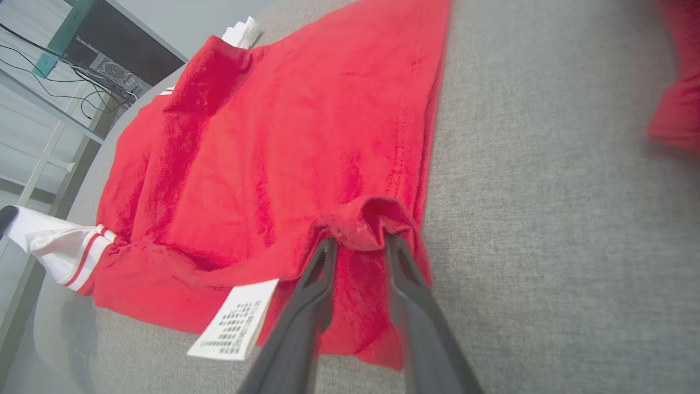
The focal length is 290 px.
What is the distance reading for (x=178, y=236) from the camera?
230 millimetres

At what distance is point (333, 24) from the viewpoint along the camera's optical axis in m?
0.237

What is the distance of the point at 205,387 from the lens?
6.96 inches

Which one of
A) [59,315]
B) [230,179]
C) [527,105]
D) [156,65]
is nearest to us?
[527,105]

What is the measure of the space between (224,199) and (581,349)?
0.728ft

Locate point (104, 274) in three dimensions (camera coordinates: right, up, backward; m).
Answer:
(-0.211, -0.066, -0.241)

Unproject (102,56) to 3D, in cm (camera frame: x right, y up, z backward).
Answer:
(-94.1, 53.3, -111.2)

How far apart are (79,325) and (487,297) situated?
431 millimetres

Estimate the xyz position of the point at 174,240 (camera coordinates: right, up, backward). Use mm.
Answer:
(-143, -36, -232)

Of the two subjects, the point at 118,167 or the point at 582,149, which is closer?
the point at 582,149

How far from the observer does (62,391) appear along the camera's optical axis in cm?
29.2

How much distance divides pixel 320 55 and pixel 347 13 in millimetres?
43

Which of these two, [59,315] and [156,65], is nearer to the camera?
[59,315]

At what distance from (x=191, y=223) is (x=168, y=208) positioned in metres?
0.043

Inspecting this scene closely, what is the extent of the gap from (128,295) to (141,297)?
0.019 meters

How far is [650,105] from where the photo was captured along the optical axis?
107mm

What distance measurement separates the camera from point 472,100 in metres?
0.151

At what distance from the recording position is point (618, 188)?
0.102 m

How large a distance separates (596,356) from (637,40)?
131mm

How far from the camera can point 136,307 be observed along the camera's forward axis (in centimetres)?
22.0

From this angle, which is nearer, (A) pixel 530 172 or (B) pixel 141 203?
(A) pixel 530 172

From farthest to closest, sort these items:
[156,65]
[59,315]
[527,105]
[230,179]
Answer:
[156,65]
[59,315]
[230,179]
[527,105]

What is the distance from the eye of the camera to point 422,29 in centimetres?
19.1
